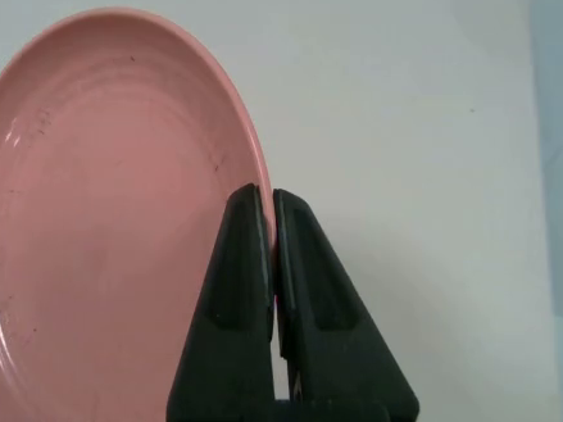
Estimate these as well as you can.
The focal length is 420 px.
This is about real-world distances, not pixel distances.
(1) how far away is pixel (26, 87) from pixel (135, 196)
Solution: approx. 2.7 inches
(2) How far is it from pixel (105, 77) over to pixel (446, 257)?
Solution: approx. 12.3 inches
(3) Looking at this photo, is pixel (180, 49) or pixel (395, 255) farther from where the picture was taken?
Solution: pixel (395, 255)
(4) Pixel (446, 257) vs pixel (135, 196): how much deeper into the scene is the first?
Solution: approx. 8.4 inches
(5) What depth would a depth sensor at the camera report for pixel (105, 77)?
Solution: approx. 6.4 inches
(6) Determine whether pixel (44, 148) is positioned at a distance of less than 10 inches from the camera.
Solution: yes
(7) Measure the straight-line distance from pixel (180, 49) to pixel (44, 148).
Solution: approx. 3.2 inches
(8) camera to pixel (26, 87) distance pls
Solution: approx. 6.6 inches
